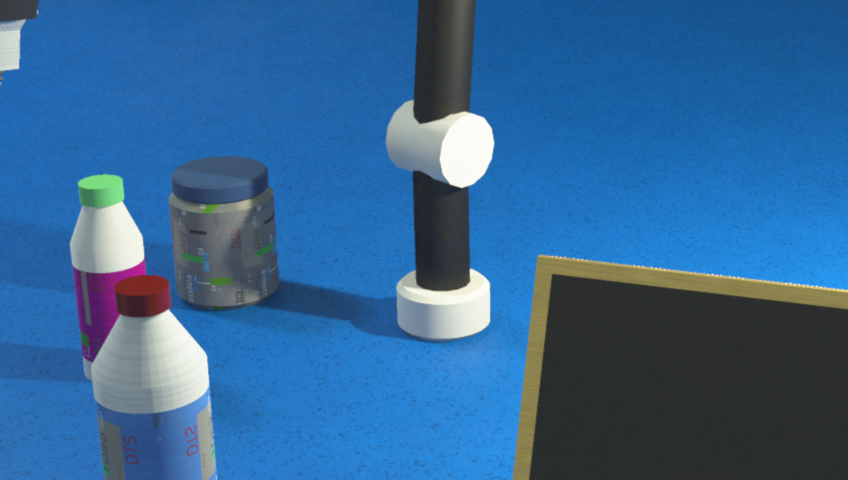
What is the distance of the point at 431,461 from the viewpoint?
1.029 m

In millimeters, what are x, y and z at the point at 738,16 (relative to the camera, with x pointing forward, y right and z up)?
(2093, 402, 285)

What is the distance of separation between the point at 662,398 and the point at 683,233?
57.1 centimetres

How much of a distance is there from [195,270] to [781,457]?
567mm

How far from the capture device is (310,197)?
1.495 meters

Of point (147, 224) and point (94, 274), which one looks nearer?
point (94, 274)

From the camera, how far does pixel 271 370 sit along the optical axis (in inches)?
45.57

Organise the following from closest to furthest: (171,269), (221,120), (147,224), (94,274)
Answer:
(94,274) < (171,269) < (147,224) < (221,120)

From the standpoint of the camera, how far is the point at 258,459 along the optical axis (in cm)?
103.7

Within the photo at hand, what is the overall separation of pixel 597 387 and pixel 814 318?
0.378 ft

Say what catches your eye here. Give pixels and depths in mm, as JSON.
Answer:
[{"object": "bottle", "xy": [152, 391], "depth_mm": 893}]

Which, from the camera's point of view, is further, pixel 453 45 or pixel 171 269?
pixel 171 269

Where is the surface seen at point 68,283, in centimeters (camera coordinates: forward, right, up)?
(131.8, -28.6, -3.5)

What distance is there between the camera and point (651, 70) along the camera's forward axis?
1865 mm

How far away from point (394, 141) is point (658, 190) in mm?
396

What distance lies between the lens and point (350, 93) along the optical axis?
1810 millimetres

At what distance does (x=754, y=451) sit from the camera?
0.812 metres

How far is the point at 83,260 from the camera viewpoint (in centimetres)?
111.4
